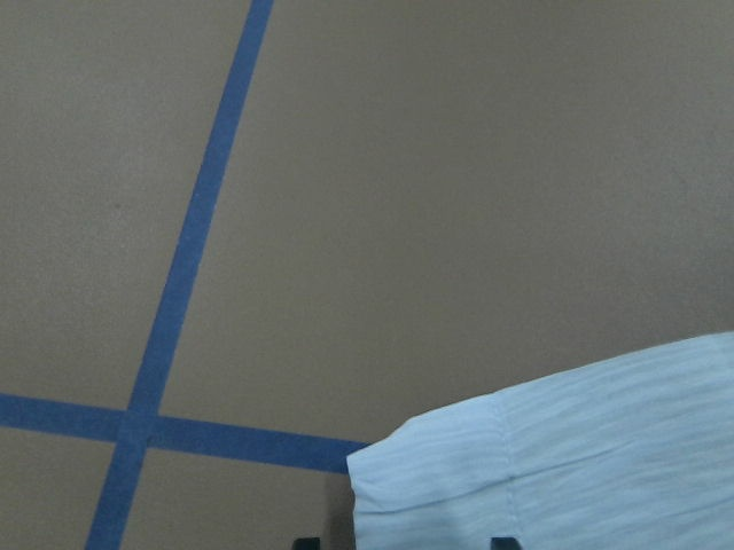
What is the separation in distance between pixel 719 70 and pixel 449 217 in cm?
14.6

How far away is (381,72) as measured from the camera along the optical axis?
23.0 centimetres

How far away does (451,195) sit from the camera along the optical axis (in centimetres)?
20.5

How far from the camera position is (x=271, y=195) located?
0.204 metres

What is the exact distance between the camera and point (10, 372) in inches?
6.89

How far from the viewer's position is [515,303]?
0.187m

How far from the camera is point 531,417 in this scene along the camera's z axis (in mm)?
169

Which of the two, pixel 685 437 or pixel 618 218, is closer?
pixel 685 437

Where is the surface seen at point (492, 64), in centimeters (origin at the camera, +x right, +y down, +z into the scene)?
(5.5, -9.3, 23.3)

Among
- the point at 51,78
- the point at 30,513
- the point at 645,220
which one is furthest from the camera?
the point at 51,78

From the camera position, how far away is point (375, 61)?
0.233 meters

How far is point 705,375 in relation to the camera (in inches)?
6.90

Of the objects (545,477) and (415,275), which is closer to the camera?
(545,477)

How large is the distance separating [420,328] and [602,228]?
0.263 ft

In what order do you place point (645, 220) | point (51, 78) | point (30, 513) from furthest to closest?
point (51, 78) > point (645, 220) > point (30, 513)

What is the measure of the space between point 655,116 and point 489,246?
98 mm

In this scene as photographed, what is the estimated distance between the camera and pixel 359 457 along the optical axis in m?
0.160

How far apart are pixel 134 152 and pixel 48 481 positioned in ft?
0.402

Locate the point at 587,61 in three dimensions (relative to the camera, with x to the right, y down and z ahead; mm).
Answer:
(97, -96, 234)

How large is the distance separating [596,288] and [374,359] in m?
0.083

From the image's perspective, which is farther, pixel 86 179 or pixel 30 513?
pixel 86 179

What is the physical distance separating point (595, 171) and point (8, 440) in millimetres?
227

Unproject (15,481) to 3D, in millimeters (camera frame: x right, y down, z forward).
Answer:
(-107, 62, 161)
